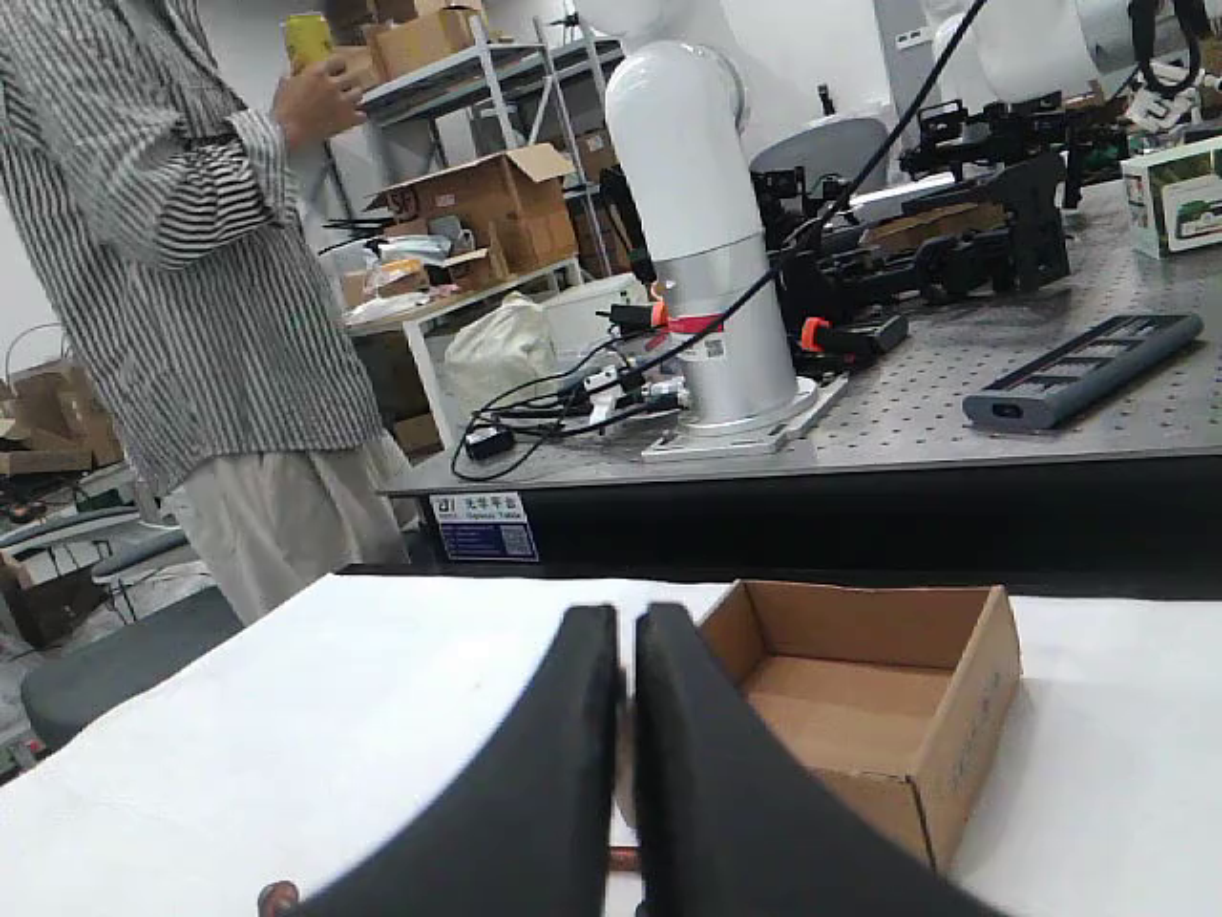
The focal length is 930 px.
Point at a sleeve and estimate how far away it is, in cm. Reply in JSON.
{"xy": [167, 199], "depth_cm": 92.3}
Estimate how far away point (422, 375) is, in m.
4.551
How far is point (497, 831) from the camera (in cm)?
6.9
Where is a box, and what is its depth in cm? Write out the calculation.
Location: (1173, 186)
Endpoints: (1170, 148), (1186, 248)
Size in the image = √((1186 - 1170)² + (248 - 148)²) = 101 px
Actual size ≈ 10.3 cm
Depth = focal length · actual size / size in the image = 930 · 10.3 / 101 = 94.8 cm
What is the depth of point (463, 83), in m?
4.411
